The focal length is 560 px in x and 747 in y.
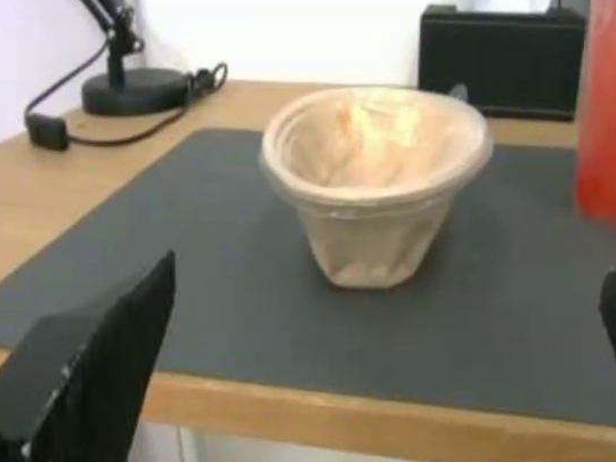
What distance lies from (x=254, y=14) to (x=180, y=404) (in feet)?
2.27

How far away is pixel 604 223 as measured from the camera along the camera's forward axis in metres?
0.43

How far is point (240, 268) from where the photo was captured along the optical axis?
0.40 m

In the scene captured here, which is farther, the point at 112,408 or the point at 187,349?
the point at 187,349

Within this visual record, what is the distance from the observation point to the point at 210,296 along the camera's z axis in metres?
0.37

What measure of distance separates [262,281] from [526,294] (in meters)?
0.17

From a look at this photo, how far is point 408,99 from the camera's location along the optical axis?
466 millimetres

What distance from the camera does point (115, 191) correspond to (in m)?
0.53

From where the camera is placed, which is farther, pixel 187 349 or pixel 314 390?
pixel 187 349

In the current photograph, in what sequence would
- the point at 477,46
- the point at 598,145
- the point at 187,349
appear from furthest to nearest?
the point at 477,46 → the point at 598,145 → the point at 187,349

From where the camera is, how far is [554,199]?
47.3cm

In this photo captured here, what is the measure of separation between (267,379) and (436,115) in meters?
0.23

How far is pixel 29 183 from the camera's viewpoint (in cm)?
55.6

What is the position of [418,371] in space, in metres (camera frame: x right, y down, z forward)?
(0.060, 0.057, 0.296)

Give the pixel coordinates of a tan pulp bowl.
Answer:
(375, 176)

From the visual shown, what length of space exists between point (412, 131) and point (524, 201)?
0.367 ft

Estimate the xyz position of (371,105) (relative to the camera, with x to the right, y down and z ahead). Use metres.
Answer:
(0.054, -0.079, 0.471)

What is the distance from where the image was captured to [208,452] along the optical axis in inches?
50.22
